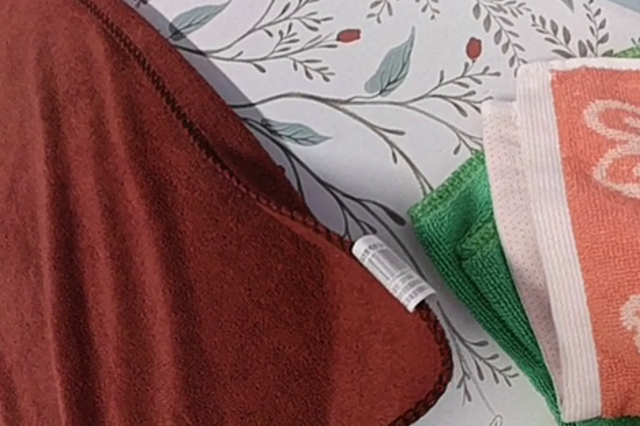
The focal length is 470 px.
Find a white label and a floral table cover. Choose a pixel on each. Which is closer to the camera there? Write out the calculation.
White label: pixel (386, 264), depth ≈ 12.3 cm
Floral table cover: pixel (358, 60), depth ≈ 17.1 cm
Compare the depths: 12.3 < 17.1
Closer to the camera: white label
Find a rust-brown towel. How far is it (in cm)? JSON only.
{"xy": [165, 351], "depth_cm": 18.3}
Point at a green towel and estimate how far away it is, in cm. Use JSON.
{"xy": [452, 219], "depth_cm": 15.6}
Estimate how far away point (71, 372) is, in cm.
18.8
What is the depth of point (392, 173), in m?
0.172
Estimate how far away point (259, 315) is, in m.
0.179
